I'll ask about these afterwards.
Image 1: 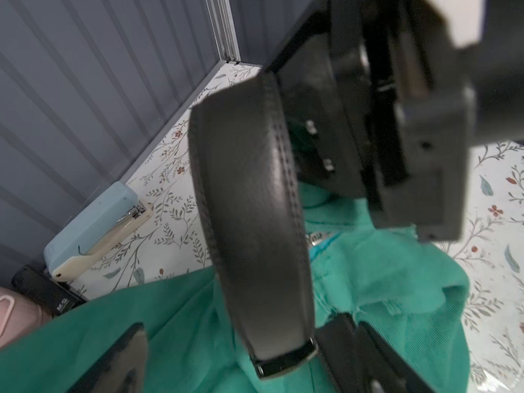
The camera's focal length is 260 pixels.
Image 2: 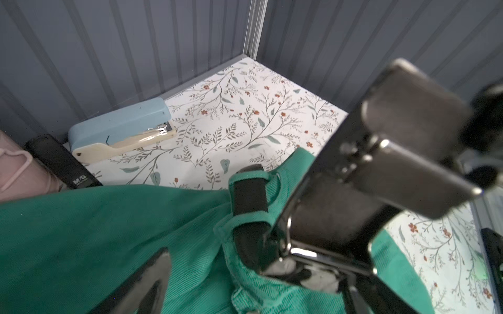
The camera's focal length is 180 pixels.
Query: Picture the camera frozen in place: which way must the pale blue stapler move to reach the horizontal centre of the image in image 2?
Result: right
